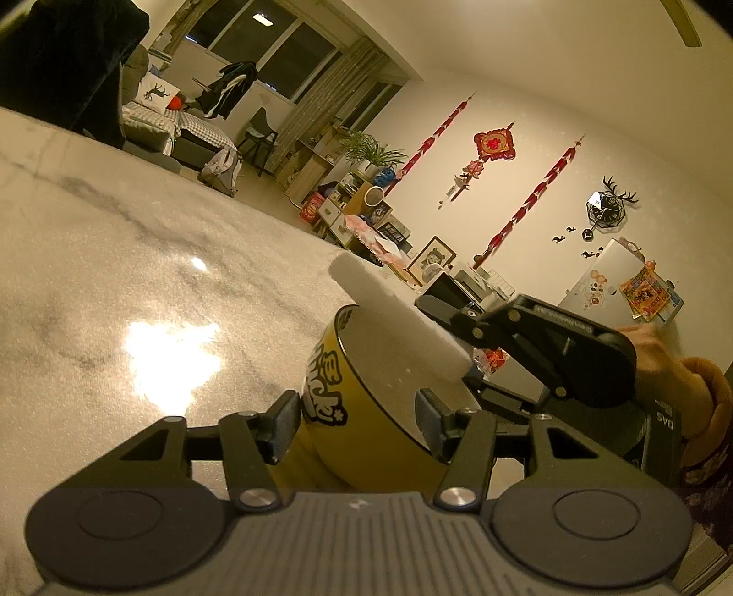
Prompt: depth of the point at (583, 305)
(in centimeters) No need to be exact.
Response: 164

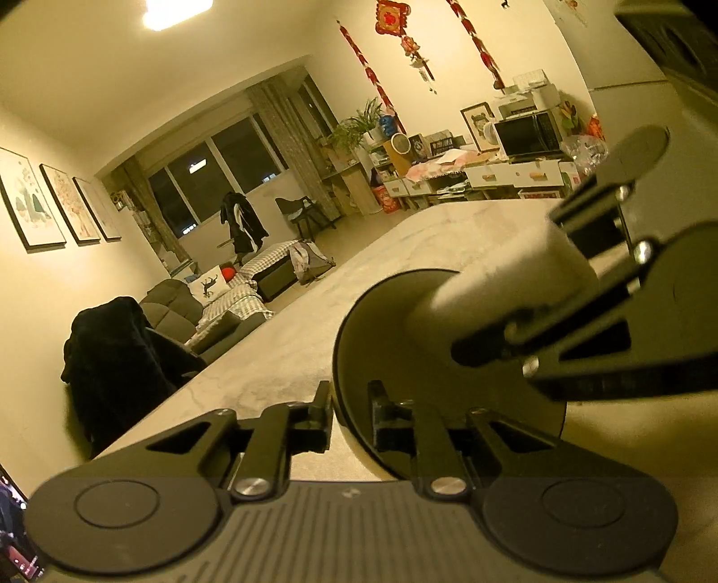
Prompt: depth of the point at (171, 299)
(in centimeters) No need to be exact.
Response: 270

